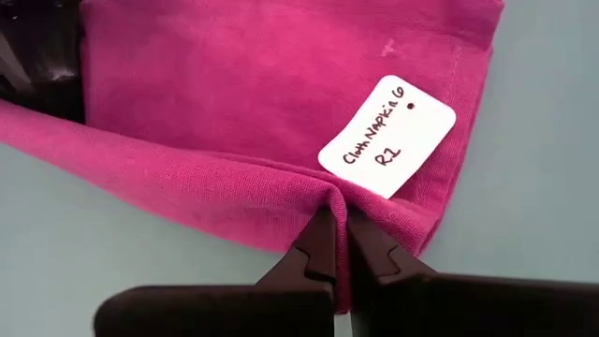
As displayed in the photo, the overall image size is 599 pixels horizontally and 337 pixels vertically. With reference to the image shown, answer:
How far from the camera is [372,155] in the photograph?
0.135 meters

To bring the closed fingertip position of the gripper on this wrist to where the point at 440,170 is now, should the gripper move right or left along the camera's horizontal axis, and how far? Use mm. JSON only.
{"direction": "right", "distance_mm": 54}

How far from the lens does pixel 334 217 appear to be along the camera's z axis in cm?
9.4

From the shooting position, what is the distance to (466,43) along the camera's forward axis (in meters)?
0.152

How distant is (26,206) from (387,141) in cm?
23.6

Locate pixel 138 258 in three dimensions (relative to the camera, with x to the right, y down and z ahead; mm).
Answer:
(-96, 52, 177)

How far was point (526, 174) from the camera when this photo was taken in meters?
0.139

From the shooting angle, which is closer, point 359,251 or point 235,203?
point 359,251

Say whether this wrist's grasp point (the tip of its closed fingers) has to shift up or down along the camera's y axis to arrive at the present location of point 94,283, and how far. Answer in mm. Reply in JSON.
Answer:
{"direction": "down", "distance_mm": 50}

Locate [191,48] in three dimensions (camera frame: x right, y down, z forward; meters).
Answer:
(-0.064, -0.071, 0.174)

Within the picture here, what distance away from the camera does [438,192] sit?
13.8 cm

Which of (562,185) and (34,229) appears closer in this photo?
(562,185)

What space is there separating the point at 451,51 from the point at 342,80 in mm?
57

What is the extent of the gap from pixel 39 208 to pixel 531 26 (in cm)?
30.9

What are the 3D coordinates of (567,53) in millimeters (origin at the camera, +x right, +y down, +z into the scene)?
(128, -56, 144)

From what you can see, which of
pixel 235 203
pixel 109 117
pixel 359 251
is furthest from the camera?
pixel 109 117

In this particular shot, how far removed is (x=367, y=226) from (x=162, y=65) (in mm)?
155

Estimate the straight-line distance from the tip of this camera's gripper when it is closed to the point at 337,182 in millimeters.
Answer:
15

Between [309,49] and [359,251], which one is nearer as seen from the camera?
[359,251]

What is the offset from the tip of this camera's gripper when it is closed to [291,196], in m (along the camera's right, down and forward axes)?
(-0.014, -0.009, 0.004)

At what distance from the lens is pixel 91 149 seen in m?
0.138

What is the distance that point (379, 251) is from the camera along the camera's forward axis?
0.071 m

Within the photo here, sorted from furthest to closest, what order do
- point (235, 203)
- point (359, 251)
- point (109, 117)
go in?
point (109, 117), point (235, 203), point (359, 251)

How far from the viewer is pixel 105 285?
180mm

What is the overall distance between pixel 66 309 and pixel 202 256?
0.097m

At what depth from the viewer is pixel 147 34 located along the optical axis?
7.04 inches

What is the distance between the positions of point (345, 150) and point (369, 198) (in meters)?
0.035
